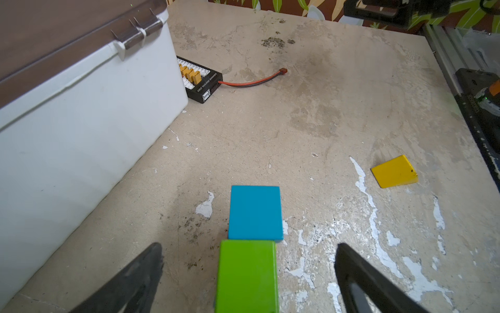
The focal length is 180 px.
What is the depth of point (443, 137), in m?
0.287
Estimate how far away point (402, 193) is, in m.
0.236
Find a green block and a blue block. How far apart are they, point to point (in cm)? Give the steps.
Green block: at (247, 282), depth ≈ 8.4 cm
Blue block: at (256, 223), depth ≈ 9.8 cm
Difference across the image ≈ 2.2 cm
Depth difference = 9.8 - 8.4 = 1.4 cm
Total distance = √(difference across the image² + depth difference²) = √(2.2² + 1.4²) = 2.6 cm
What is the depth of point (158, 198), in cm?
22.5
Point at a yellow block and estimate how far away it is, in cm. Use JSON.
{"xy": [394, 173], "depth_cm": 23.3}
